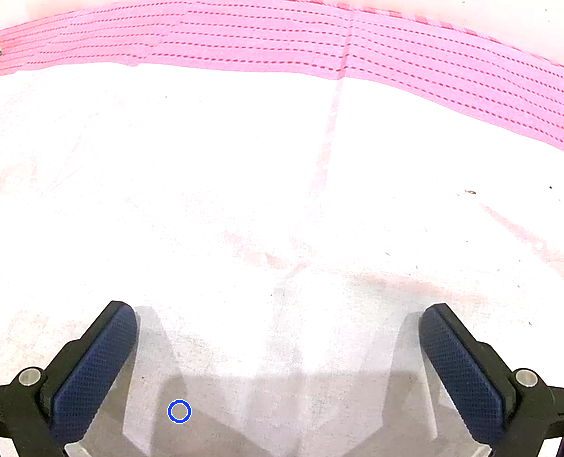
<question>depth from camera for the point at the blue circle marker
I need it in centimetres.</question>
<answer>~9.5 centimetres</answer>
